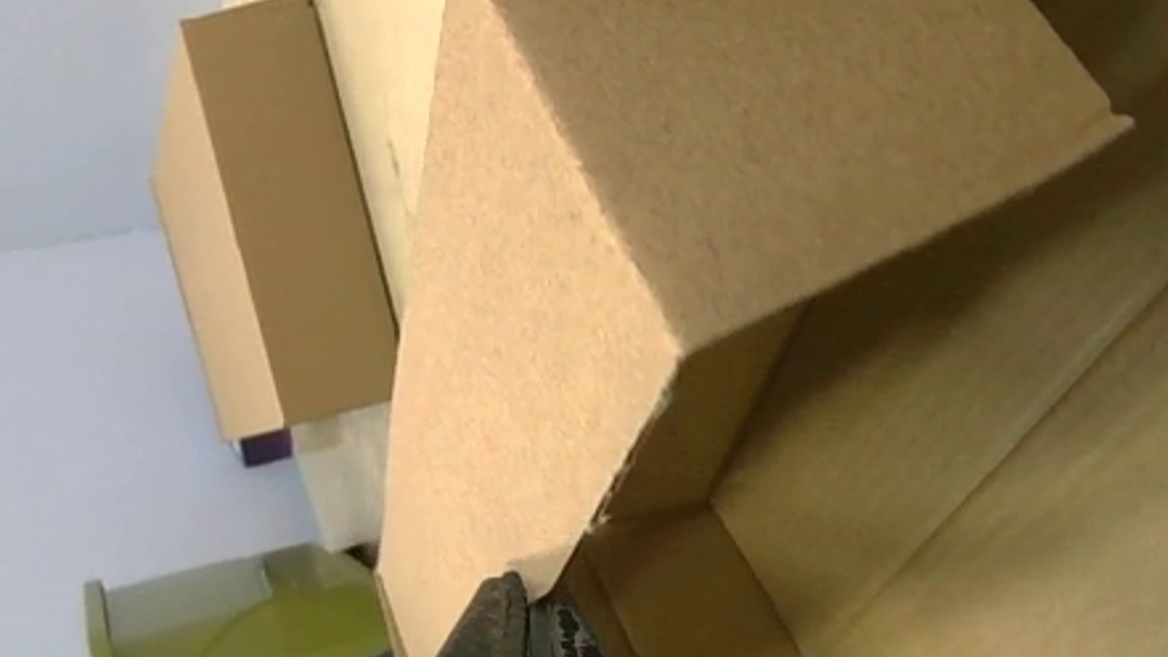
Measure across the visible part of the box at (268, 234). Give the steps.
Real size ~ 18.1 cm
Edge pixels: (213, 13), (315, 419)
Size in the image = sqrt((315 - 213)**2 + (419 - 13)**2) = 419 px
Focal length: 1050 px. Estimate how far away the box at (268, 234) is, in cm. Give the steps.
Distance = focal length * real size / size in the image = 1050 * 18.1 / 419 = 45.4 cm
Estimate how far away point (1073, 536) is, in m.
0.173
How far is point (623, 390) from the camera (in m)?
0.108
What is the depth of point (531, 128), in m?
0.113
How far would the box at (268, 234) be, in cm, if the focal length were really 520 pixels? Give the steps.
Distance = focal length * real size / size in the image = 520 * 18.1 / 419 = 22.5 cm
